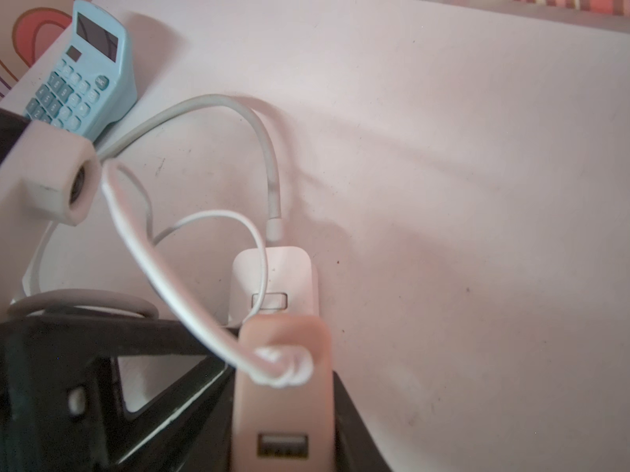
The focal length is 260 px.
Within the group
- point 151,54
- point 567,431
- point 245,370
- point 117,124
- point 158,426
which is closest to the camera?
point 245,370

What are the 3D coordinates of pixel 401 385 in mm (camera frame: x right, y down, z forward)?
(40, 66, 130)

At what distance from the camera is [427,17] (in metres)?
0.20

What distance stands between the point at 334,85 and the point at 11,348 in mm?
213

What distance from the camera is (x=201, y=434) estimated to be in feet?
0.21

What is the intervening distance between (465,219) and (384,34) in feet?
0.48

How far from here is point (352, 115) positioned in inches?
7.29

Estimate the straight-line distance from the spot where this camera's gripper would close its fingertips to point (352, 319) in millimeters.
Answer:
56

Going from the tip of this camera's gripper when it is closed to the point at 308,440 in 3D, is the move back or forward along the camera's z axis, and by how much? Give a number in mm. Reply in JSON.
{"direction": "back", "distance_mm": 31}

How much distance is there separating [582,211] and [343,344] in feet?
0.42

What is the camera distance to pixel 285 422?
6.4 centimetres

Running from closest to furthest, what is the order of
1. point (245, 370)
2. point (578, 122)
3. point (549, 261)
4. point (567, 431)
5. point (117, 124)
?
point (245, 370) < point (567, 431) < point (549, 261) < point (578, 122) < point (117, 124)

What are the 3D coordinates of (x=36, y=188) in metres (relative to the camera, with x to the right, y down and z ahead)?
(-0.099, -0.016, 0.083)

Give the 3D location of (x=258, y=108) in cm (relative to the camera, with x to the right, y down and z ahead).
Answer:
(-4.5, -9.3, 20.3)

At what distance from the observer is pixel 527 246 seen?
14.0 cm

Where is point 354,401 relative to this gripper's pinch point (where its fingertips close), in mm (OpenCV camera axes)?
(28, 24, 36)

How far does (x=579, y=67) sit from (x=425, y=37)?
0.09m

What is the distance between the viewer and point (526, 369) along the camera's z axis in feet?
0.41

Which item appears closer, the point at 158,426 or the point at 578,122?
the point at 158,426

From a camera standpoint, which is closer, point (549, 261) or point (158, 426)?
point (158, 426)

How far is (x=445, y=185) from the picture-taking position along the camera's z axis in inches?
6.20

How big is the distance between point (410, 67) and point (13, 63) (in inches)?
20.97

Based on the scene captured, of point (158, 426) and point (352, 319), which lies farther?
point (352, 319)

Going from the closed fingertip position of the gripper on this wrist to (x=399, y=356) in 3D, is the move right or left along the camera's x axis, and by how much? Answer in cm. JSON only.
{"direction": "right", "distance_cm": 5.0}

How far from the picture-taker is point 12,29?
0.32m

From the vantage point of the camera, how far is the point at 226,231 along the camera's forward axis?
172 mm

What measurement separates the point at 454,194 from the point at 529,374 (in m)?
0.08
